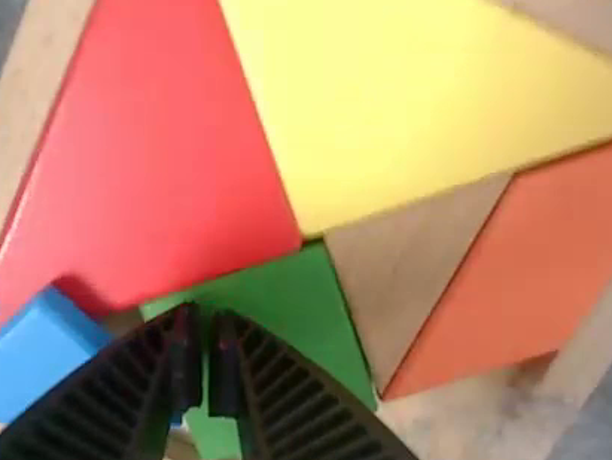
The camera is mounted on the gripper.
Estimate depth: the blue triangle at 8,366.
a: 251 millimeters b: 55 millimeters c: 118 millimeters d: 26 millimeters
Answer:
c
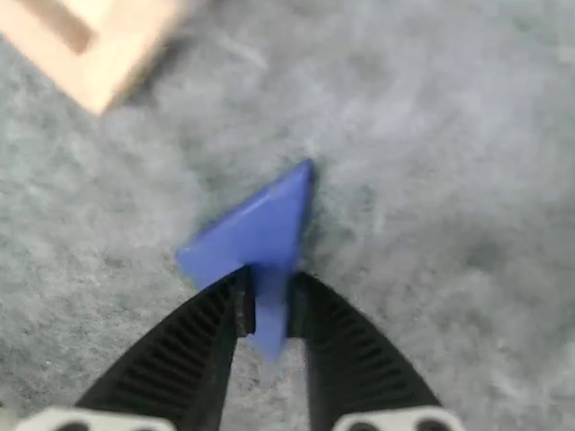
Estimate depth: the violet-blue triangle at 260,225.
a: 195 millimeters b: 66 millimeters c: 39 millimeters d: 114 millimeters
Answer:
d
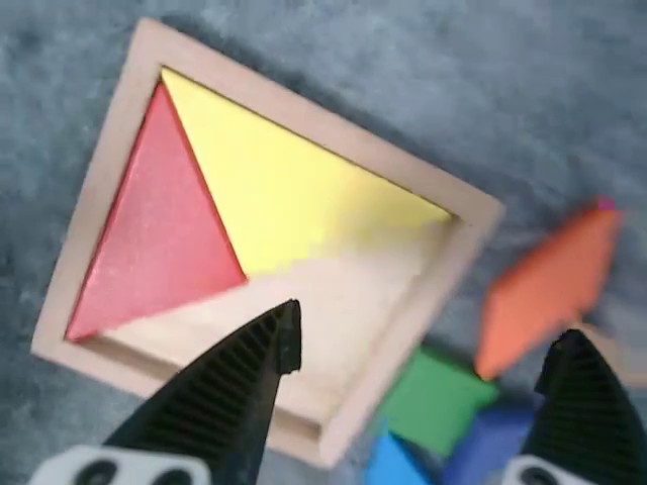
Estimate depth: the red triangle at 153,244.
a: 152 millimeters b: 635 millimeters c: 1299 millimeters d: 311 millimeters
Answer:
a
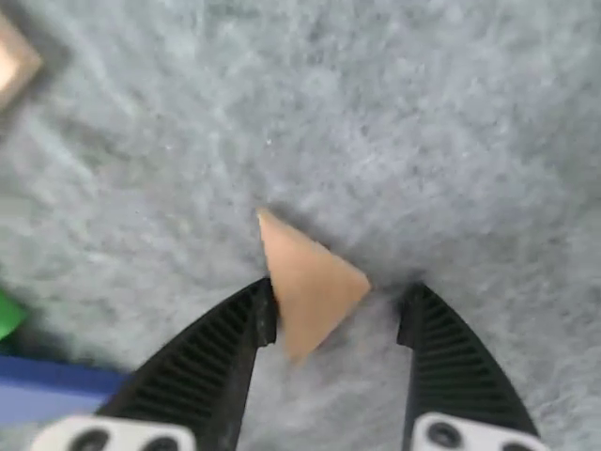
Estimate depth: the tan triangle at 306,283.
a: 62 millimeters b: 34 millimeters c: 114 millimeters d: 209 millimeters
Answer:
c
